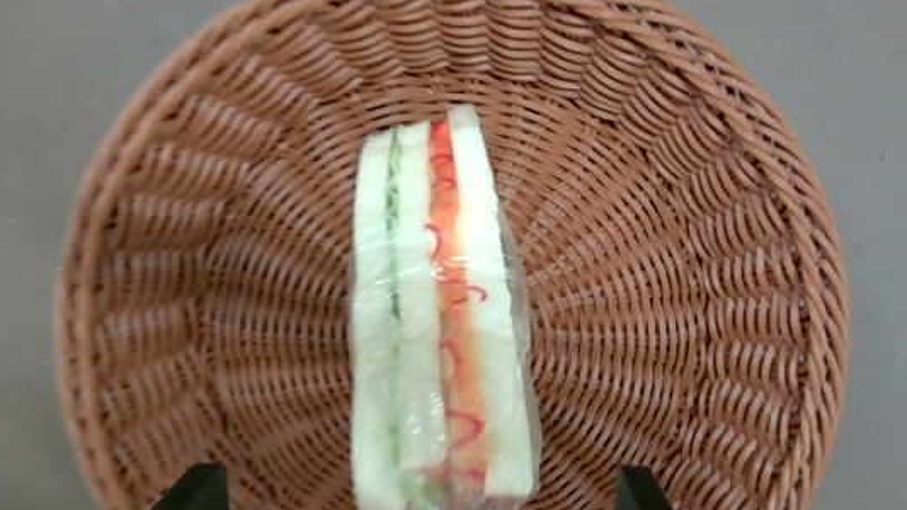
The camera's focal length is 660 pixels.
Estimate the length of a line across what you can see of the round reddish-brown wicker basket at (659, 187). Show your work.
Physical span ≈ 28.8 cm
Edge pixels: (58, 302), (846, 302)
Span in pixels = 846 - 58 = 788 px
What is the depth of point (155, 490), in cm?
26.1
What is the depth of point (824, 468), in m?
0.243
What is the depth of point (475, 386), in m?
0.181
